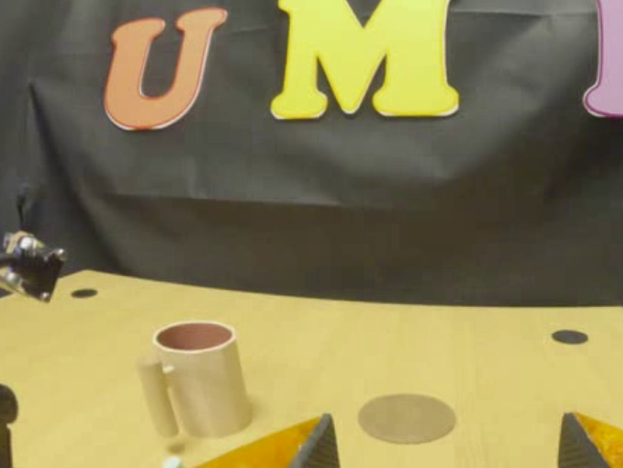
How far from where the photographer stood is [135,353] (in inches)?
21.13

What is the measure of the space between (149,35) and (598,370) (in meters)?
1.116

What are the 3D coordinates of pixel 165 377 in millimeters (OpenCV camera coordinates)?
(-125, 126, 334)

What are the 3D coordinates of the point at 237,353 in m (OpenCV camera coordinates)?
(-0.069, 0.115, 0.376)

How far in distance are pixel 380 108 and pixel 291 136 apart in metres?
0.168

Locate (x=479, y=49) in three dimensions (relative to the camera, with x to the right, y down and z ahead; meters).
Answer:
(0.261, -0.352, 0.654)

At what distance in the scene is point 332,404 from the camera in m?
0.415

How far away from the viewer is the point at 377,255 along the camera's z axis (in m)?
0.770

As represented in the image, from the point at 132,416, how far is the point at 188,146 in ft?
2.057

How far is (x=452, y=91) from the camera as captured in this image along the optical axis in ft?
2.246

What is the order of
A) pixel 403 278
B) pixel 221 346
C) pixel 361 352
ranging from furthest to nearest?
pixel 403 278, pixel 361 352, pixel 221 346

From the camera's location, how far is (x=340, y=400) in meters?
0.424

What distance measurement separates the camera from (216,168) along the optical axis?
854mm

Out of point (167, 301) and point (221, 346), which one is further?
point (167, 301)

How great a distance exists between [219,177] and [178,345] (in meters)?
0.517

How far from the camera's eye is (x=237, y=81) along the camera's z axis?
830 millimetres

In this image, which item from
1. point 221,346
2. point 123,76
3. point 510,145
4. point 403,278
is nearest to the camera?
point 221,346

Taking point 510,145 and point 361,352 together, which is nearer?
point 361,352

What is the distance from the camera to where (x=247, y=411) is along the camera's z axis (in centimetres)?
38.5

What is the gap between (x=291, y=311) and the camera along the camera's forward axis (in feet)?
2.317

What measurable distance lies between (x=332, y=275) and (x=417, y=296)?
0.517ft

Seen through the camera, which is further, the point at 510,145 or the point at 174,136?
the point at 174,136

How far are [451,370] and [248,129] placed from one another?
59.8 centimetres
